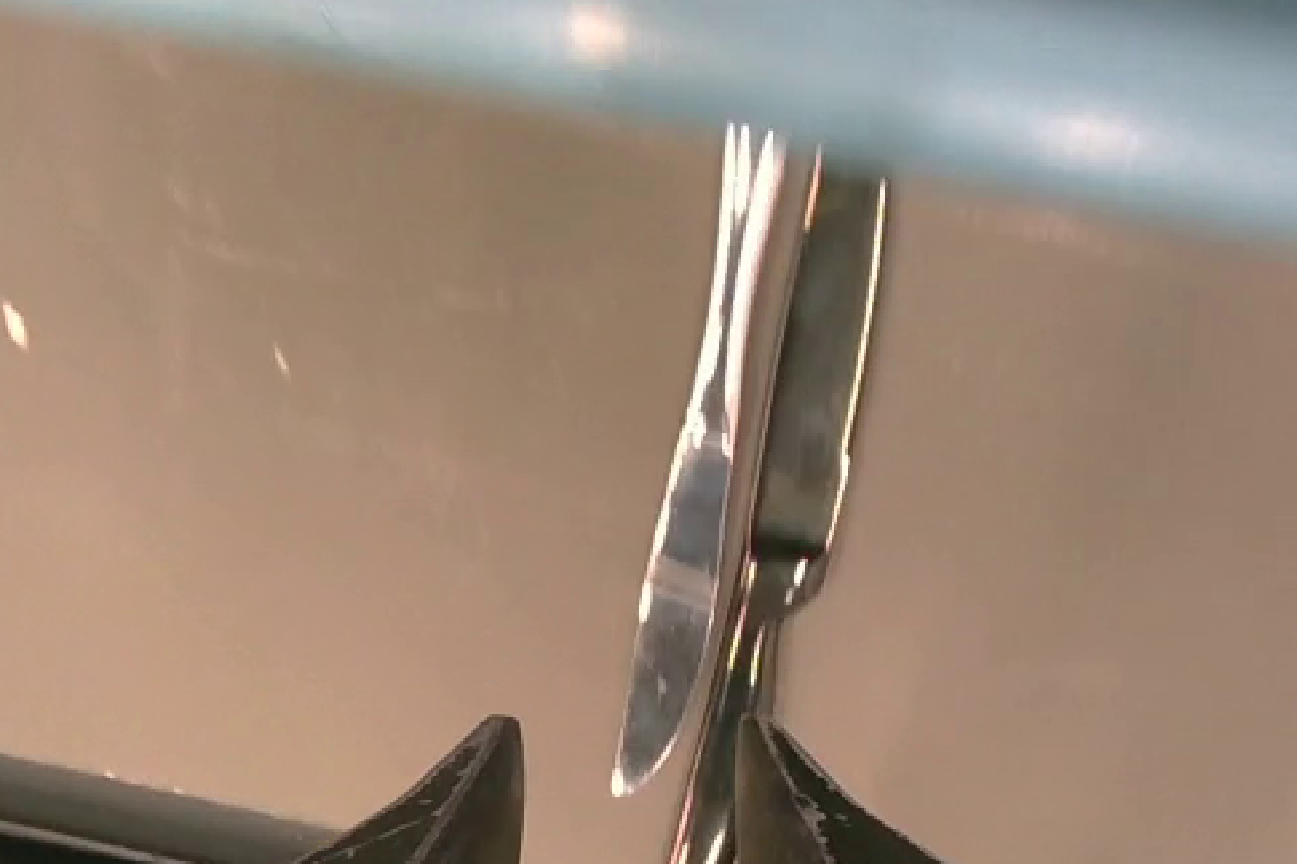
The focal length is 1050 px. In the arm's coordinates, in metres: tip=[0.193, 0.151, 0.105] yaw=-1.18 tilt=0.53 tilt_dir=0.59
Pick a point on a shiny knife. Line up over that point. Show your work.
Shiny knife: at (683, 557)
Going straight down, the gripper lands at: (681, 540)
Offset right in the image ~ 0.000 m
Offset up in the image ~ -0.004 m
Image right, in the arm's axes = (cos(yaw), sin(yaw)) = (cos(-1.18), sin(-1.18)) = (0.381, -0.925)
Image up, in the arm's axes = (-sin(yaw), cos(yaw)) = (0.925, 0.381)
Move = offset right * image right + offset up * image up = 0.000 * (0.381, -0.925) + (-0.004) * (0.925, 0.381) = (-0.004, -0.002) m
New position = tip + move = (0.193, 0.151) + (-0.004, -0.002) = (0.189, 0.149) m
Distance to move = sqrt((-0.004)**2 + (-0.002)**2) = 0.004 m
Already lined up (within 0.02 m)? 0.004 < 0.02, so yes
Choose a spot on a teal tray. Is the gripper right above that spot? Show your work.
Teal tray: at (603, 36)
Going straight down, the gripper lands at: (681, 540)
Offset right in the image ~ -0.017 m
Offset up in the image ~ 0.101 m
Image right, in the arm's axes = (cos(yaw), sin(yaw)) = (cos(-1.18), sin(-1.18)) = (0.381, -0.925)
Image up, in the arm's axes = (-sin(yaw), cos(yaw)) = (0.925, 0.381)
Move = offset right * image right + offset up * image up = -0.017 * (0.381, -0.925) + 0.101 * (0.925, 0.381) = (0.087, 0.054) m
New position = tip + move = (0.193, 0.151) + (0.087, 0.054) = (0.280, 0.205) m
Distance to move = sqrt(0.087**2 + 0.054**2) = 0.102 m
Lined up (within 0.02 m)? 0.102 >= 0.02, so no
